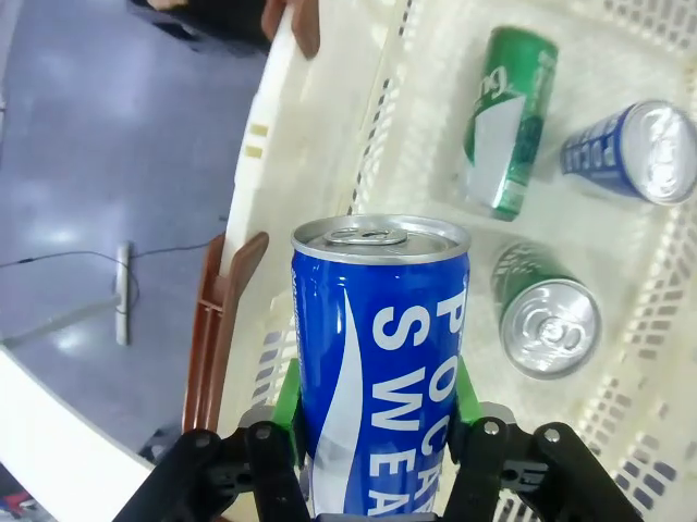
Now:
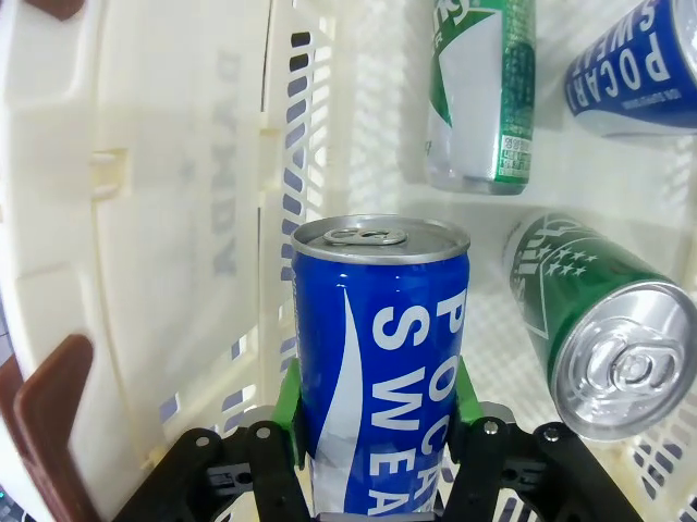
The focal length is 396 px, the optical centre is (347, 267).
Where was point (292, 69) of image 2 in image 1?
[379, 104]
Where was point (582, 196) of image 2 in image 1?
[556, 234]
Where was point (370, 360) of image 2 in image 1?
moved
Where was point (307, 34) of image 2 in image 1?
[390, 79]
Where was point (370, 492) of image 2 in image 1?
moved
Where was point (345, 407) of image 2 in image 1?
moved
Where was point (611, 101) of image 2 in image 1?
[585, 171]
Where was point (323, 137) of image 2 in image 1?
[380, 154]
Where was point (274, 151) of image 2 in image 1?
[357, 158]
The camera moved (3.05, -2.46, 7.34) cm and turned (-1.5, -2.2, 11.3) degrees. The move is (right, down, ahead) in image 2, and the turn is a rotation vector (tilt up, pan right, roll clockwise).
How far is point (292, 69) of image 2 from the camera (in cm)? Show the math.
Match in image 1: (379, 104)
Lens distortion: too large to triangulate
Estimated depth: about 15.2 cm
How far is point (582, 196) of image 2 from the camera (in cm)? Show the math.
Match in image 1: (556, 234)
Lens distortion: too large to triangulate
Estimated depth: about 19.3 cm
